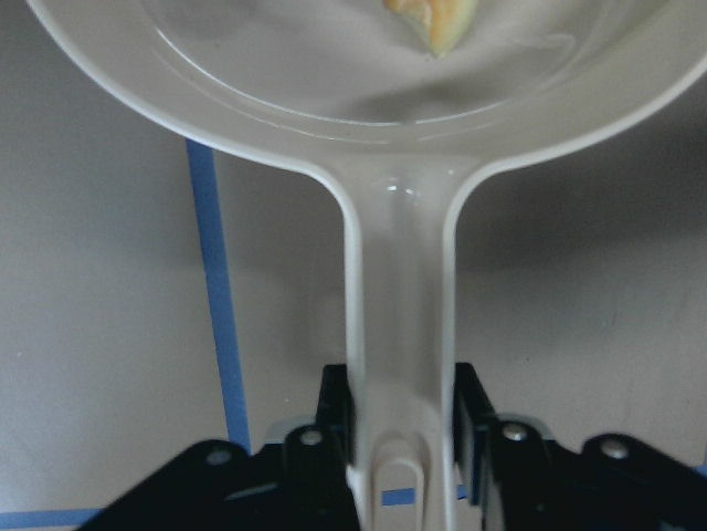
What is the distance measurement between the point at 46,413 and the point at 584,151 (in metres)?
0.26

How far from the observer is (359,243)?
15.0 centimetres

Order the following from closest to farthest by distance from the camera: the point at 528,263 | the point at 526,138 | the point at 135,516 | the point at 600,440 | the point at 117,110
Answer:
the point at 135,516 < the point at 600,440 < the point at 526,138 < the point at 117,110 < the point at 528,263

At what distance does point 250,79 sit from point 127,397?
15.1cm

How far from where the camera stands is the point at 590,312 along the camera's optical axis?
0.23m

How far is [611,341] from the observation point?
24.0 cm

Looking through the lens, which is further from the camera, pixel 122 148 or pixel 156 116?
pixel 122 148

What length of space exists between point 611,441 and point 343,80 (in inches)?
5.97

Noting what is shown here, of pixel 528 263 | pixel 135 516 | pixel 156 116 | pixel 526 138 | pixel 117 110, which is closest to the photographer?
pixel 135 516

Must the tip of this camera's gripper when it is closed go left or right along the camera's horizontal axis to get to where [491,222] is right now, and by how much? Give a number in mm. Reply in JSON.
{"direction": "right", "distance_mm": 43}

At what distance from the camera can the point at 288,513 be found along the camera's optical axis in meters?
0.08

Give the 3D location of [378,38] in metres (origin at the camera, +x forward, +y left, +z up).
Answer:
(0.193, -0.006, 0.084)

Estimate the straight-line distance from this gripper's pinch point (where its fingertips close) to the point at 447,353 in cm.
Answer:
2.1

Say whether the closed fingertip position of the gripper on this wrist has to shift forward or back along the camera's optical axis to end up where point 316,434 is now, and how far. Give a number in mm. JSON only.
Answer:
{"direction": "back", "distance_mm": 49}

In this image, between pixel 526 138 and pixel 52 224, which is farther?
pixel 52 224

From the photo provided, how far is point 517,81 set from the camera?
0.655 ft

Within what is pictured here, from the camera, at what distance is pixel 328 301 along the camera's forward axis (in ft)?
0.74

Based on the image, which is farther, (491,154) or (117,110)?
(117,110)

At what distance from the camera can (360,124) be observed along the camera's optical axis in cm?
20.1

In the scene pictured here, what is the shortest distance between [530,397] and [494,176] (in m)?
0.11

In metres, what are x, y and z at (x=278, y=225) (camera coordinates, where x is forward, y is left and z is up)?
(0.215, 0.035, 0.016)

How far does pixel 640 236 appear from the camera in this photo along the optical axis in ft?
0.74

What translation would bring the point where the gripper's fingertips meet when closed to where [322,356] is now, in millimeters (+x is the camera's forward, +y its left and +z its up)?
(75, 30, -3)

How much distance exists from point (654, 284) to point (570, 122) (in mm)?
106

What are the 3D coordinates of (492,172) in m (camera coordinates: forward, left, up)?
(0.150, -0.037, 0.027)

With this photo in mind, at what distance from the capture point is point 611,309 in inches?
9.25

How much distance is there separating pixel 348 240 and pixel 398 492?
0.08 metres
